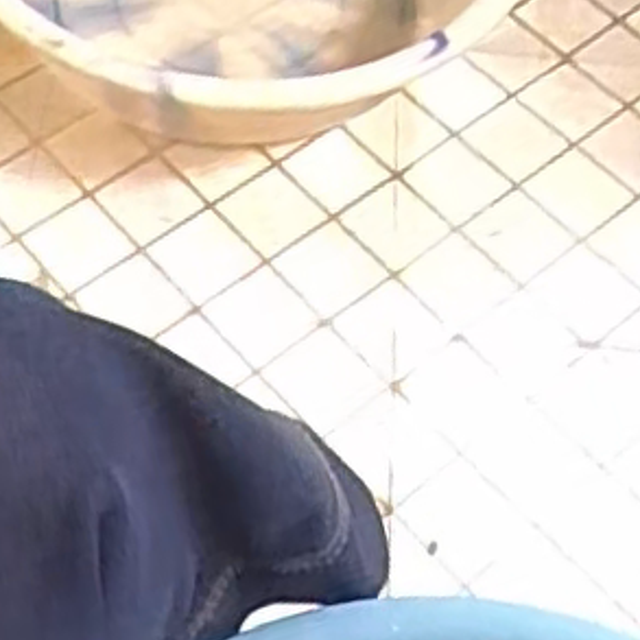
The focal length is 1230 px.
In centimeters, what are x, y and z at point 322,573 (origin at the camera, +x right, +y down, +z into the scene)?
(0.0, 12.3, 60.5)

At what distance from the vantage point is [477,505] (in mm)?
887

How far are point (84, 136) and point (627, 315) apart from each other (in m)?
0.472

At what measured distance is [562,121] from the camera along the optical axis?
110.5 centimetres

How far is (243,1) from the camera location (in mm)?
1153

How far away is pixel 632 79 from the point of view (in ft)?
3.737

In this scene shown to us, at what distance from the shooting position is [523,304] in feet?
3.255

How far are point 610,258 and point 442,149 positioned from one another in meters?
0.165

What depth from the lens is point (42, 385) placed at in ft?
1.194

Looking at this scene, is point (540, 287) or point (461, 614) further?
point (540, 287)

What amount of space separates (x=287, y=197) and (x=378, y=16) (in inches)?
9.28

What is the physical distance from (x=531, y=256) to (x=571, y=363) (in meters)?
0.103

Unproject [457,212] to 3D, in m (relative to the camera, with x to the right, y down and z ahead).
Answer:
(0.112, -0.088, 1.027)

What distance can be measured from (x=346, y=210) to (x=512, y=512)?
0.285 meters

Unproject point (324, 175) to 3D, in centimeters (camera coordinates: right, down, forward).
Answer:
(0.3, -12.1, 103.4)

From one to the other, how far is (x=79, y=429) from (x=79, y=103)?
70.4 cm

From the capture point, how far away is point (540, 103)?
3.631 ft

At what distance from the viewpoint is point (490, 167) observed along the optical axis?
1.060 m

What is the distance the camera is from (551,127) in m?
1.099
